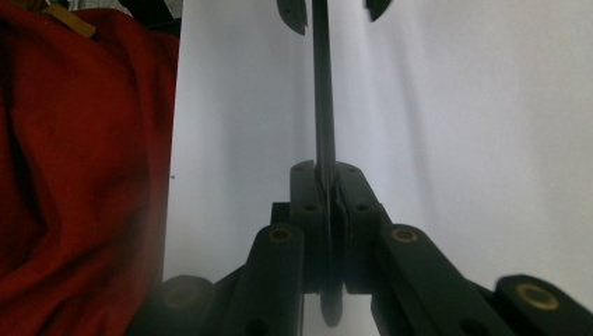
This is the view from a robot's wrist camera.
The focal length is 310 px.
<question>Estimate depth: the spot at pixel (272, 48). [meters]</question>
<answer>Depth: 0.183 m.</answer>
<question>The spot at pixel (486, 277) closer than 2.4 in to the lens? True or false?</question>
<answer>false</answer>
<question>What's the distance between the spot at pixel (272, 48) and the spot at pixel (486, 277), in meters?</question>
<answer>The distance is about 0.167 m.</answer>
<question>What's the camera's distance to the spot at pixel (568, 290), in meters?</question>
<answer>Roughly 0.136 m from the viewpoint.</answer>
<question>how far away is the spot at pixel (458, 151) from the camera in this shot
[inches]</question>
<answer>The spot at pixel (458, 151) sits about 6.1 in away.</answer>
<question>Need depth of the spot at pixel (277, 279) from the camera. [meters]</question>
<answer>0.057 m from the camera.</answer>
